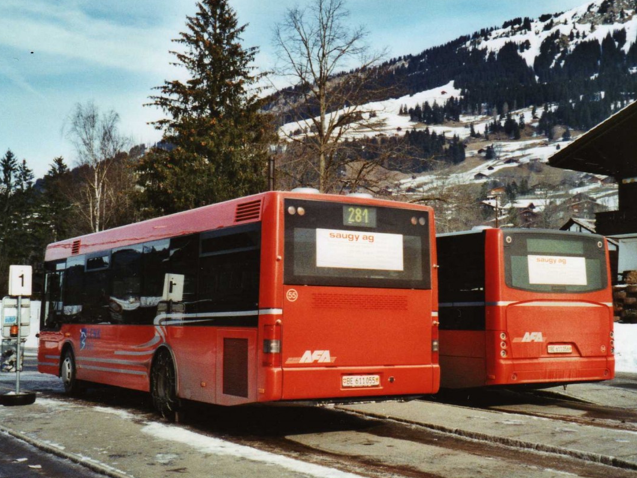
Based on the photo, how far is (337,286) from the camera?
9.22 m

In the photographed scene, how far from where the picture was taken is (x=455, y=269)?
1230 centimetres

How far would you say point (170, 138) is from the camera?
4482 centimetres

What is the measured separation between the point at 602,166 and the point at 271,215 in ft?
131

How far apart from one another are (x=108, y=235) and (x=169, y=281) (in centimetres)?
281

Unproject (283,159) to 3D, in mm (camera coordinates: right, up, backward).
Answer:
(-1708, 3919, -38818)

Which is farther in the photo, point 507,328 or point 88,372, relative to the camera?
point 88,372

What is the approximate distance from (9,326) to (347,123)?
20.7 meters

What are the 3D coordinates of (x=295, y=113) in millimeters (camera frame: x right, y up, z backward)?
(-989, 5330, -33428)

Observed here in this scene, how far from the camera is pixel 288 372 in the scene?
28.6 ft

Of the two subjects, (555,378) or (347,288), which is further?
(555,378)

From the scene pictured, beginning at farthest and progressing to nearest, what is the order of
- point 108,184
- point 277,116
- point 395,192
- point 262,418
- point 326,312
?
point 108,184 > point 277,116 > point 395,192 > point 262,418 > point 326,312

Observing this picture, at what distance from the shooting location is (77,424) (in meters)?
10.2

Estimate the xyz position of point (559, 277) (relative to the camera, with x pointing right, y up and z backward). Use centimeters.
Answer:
(370, -59, -1200)

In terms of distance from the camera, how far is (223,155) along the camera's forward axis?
4091cm

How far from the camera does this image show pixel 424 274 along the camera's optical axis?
32.8 ft

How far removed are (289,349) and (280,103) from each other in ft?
96.3

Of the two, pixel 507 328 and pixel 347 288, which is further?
pixel 507 328

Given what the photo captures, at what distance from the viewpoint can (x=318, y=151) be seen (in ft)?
101

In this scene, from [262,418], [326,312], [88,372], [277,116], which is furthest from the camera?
[277,116]

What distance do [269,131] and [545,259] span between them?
3381cm

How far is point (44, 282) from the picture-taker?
1563 centimetres

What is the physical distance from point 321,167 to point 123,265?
18.4 m
